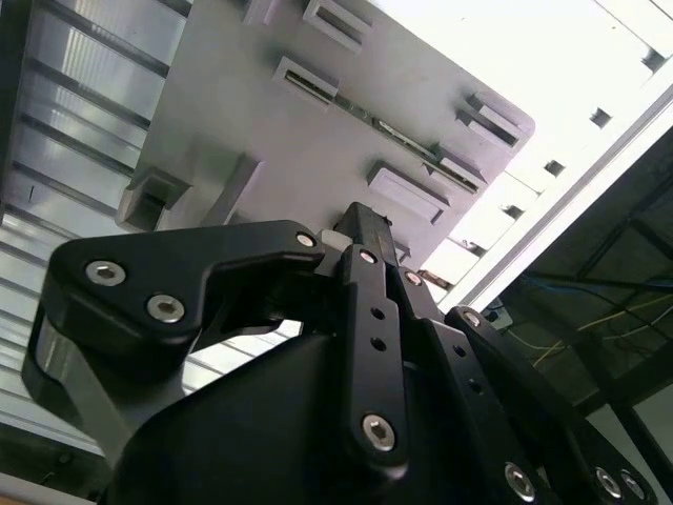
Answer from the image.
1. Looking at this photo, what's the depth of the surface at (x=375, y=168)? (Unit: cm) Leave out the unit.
28.1
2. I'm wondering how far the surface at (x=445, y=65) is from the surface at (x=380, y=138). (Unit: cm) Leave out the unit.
5.8
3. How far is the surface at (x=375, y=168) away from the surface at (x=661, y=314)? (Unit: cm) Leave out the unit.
148.3
